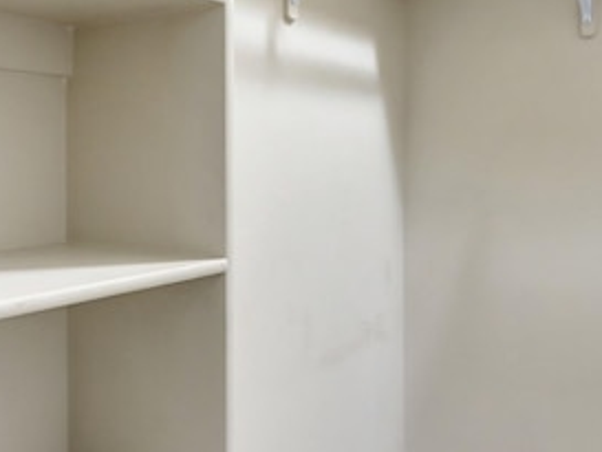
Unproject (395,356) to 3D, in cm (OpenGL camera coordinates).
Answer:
(35, -45, -233)

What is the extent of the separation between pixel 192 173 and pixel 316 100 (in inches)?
33.5

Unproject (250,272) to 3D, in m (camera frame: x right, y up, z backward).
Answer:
(-0.12, -0.11, -1.73)

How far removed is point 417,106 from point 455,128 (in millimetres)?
165

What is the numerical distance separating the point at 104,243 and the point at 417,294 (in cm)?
133

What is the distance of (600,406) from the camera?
1.97 m

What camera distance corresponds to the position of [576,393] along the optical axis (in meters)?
2.01

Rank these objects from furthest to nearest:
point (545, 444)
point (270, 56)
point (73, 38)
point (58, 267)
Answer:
point (545, 444)
point (270, 56)
point (73, 38)
point (58, 267)

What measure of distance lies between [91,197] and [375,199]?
111 centimetres

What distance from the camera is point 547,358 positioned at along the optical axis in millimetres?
2054

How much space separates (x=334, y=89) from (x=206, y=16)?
35.8 inches

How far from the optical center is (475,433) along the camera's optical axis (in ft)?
7.32

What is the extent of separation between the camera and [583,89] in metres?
1.89

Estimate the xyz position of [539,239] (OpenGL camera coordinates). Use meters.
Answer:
(0.78, -0.04, -2.03)

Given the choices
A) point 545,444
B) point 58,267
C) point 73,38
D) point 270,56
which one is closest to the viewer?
point 58,267

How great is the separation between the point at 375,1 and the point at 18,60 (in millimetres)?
1251

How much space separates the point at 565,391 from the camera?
6.67 feet

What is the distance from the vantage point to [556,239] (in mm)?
1998

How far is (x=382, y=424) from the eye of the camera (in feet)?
7.50

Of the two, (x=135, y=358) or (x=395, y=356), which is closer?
(x=135, y=358)

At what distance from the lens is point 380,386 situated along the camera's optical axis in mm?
2258

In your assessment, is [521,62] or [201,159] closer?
[201,159]

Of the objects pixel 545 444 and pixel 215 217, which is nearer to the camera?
pixel 215 217
